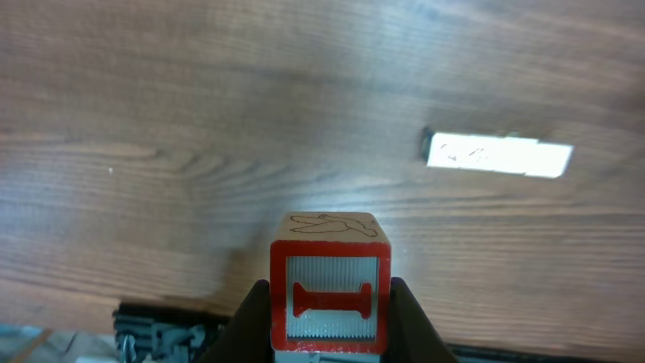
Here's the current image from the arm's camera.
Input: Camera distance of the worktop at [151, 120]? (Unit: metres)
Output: 0.318
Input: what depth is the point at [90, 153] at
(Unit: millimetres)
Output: 333
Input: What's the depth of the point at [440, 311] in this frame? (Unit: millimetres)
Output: 387
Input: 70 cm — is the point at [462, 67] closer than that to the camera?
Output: yes
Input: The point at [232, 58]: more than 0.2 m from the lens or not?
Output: yes
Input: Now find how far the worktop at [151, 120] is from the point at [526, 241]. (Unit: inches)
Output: 16.0
